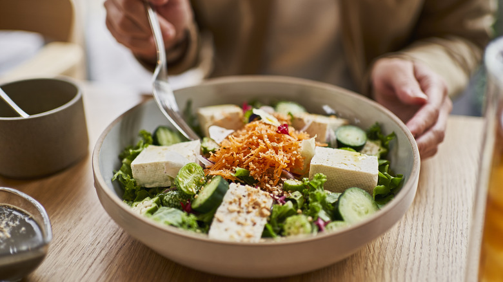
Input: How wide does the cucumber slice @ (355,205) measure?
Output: Approximately 2.7 centimetres
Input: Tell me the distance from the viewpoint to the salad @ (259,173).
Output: Approximately 39.9 centimetres
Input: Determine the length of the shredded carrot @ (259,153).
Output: Approximately 7.8 centimetres
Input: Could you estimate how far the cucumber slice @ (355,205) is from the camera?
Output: Approximately 36.1 centimetres
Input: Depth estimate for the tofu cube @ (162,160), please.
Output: Approximately 40.3 centimetres
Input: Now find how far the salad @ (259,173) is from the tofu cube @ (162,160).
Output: Approximately 7.5 centimetres
